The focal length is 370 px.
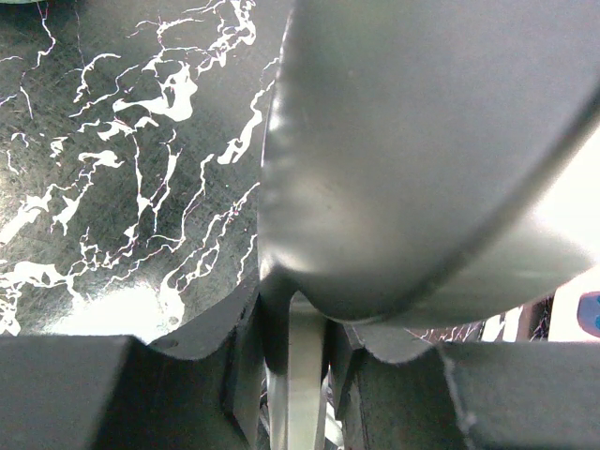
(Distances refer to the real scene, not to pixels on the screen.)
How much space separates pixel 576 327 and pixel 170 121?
0.641m

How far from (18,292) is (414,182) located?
0.235 meters

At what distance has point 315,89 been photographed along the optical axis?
0.234 ft

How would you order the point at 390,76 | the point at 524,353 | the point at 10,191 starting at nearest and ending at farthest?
the point at 524,353 < the point at 390,76 < the point at 10,191

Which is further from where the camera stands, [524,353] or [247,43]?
[247,43]

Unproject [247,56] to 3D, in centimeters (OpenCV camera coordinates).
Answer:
(-4.0, -12.9, 27.3)

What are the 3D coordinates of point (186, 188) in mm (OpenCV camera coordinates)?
(-80, -27, 253)

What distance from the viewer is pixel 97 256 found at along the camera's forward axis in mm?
225

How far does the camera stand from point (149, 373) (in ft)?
0.128

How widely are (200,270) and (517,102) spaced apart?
243 mm

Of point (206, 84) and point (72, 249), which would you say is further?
point (206, 84)

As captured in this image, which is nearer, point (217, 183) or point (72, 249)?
point (72, 249)

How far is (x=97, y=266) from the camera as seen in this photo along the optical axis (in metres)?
0.226

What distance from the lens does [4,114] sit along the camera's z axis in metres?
0.197

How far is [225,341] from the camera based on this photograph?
0.070 m

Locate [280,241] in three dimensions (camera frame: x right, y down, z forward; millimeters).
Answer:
(-5, 3, 89)

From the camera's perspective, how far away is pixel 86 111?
0.218 metres

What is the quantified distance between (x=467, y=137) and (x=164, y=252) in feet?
0.756

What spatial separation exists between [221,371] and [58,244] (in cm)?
19.7

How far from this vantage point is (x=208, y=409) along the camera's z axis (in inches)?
2.35

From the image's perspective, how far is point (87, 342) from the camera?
3.5 centimetres

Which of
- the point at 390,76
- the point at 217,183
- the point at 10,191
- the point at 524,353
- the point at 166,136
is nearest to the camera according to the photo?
the point at 524,353

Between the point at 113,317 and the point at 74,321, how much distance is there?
0.071ft
